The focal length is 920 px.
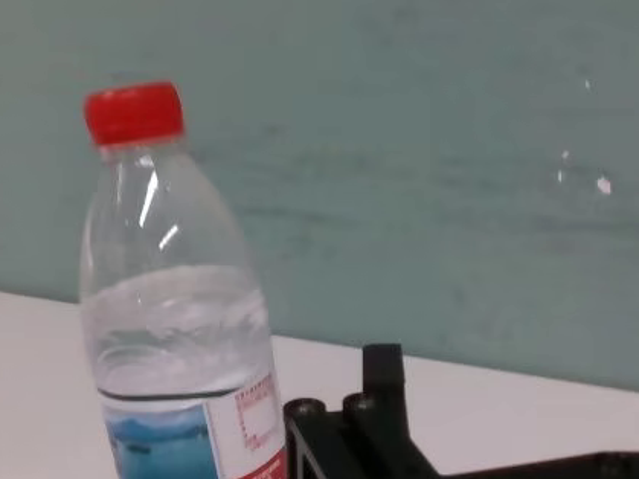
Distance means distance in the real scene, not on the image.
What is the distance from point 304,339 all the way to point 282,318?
26mm

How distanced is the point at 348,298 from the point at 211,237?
1.173ft

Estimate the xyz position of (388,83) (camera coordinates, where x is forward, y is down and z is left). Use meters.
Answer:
(0.588, -0.100, -0.044)

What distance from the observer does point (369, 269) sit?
0.644 m

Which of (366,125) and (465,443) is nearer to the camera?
(465,443)

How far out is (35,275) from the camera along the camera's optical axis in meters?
0.938

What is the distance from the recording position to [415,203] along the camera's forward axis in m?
0.602

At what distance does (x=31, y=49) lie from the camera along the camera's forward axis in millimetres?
829

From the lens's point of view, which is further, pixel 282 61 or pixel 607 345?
pixel 282 61

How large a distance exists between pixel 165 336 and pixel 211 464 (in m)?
0.047

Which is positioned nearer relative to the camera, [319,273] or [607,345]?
[607,345]

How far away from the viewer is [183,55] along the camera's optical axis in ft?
2.311

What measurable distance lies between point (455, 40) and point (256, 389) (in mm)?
301

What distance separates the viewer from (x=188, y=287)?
0.308 metres

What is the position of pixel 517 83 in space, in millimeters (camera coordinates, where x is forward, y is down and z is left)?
(529, -90, -115)

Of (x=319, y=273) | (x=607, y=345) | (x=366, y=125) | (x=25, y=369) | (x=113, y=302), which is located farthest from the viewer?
(x=25, y=369)

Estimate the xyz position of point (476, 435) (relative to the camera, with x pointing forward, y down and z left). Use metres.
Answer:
(0.514, 0.109, -0.088)

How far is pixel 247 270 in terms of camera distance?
1.068 feet

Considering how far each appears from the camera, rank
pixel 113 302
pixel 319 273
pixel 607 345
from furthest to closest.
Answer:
pixel 319 273, pixel 607 345, pixel 113 302

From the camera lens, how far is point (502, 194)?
0.557 m

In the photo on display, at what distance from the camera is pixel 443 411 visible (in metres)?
0.550

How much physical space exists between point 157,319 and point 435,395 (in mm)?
305

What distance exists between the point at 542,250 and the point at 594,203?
0.047m
